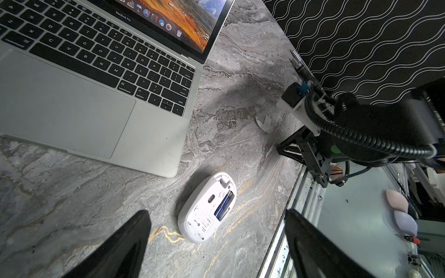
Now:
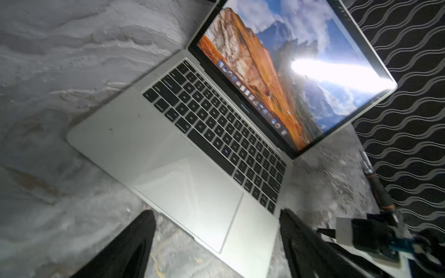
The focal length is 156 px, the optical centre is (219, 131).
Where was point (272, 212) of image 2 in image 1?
[181, 114]
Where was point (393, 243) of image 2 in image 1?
moved
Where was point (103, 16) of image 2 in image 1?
out of view
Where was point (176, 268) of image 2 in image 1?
[55, 183]
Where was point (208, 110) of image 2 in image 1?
[60, 21]
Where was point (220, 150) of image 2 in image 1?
[92, 63]
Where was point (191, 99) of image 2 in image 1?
[25, 8]
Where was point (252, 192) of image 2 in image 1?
[149, 99]
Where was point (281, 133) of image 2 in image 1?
[177, 35]
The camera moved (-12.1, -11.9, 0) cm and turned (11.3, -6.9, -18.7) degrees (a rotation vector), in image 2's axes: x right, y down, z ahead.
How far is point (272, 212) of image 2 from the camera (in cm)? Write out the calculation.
In image 1: (181, 114)
Lens distortion: small, but non-square pixels can throw off triangulation
Depth ≈ 26.7 cm
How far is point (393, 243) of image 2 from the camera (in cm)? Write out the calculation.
In image 1: it moved, so can't triangulate
Depth ≈ 17.3 cm
